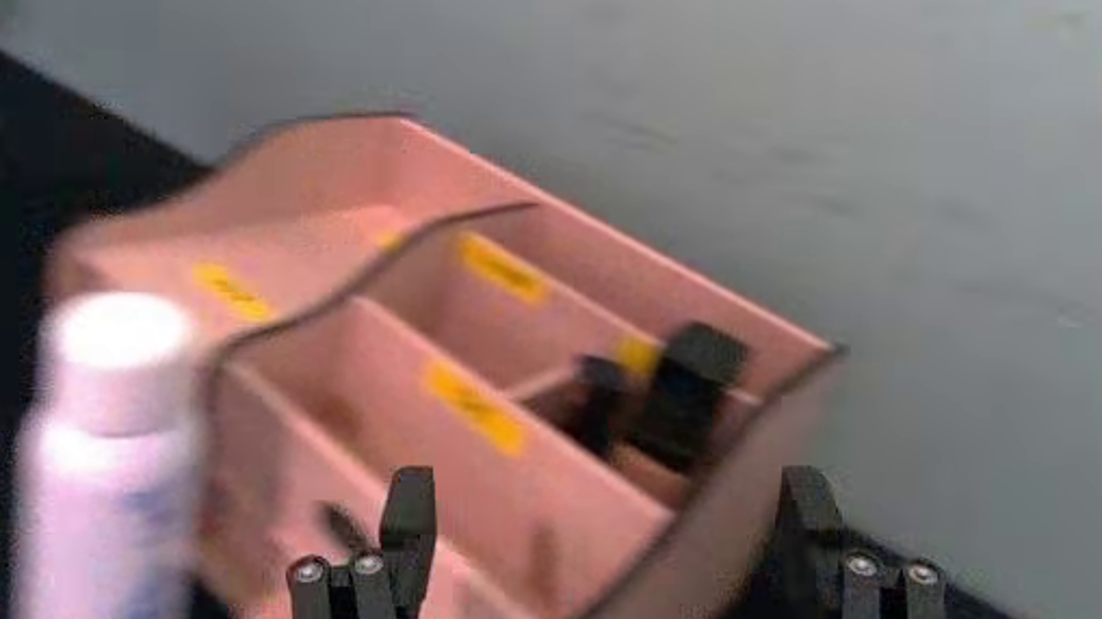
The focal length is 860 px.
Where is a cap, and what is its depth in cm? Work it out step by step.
Position in the image: (113, 347)
Edges: (116, 293), (116, 433)
Size in the image = 433 − 293 = 140 px
True size ≈ 3.8 cm
Depth = focal length × true size ÷ size in the image = 860 × 3.8 ÷ 140 = 23.3 cm
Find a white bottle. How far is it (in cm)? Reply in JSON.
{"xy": [109, 449], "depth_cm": 22.1}
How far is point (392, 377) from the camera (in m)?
0.343
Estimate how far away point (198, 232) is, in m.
0.409
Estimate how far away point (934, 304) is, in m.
0.429
